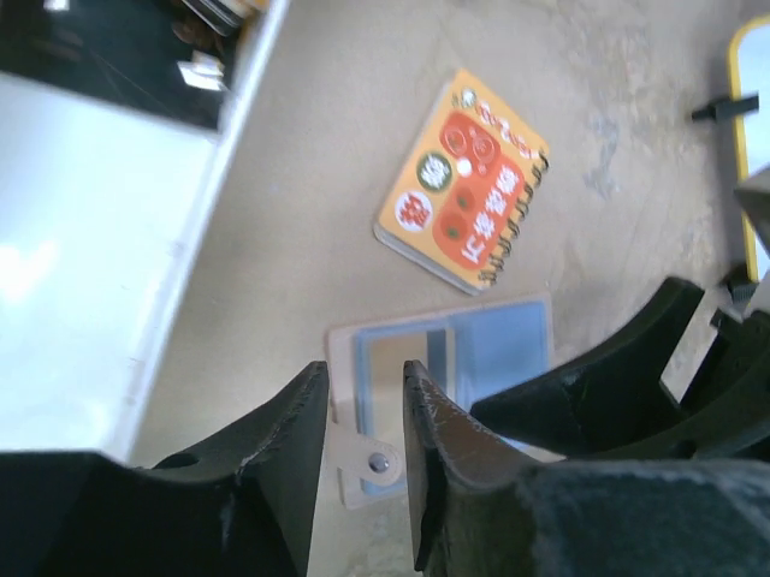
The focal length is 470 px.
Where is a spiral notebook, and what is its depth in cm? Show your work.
Pixel: (455, 207)
Endpoints: (426, 267), (510, 108)
Size in pixels = sqrt((510 - 426)^2 + (267 - 108)^2) = 180 px
Real size ≈ 10.9 cm
Depth = focal length * real size / size in pixels = 470 * 10.9 / 180 = 28.5 cm
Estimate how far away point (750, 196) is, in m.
0.178
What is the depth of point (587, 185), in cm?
32.8
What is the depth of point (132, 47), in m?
0.195
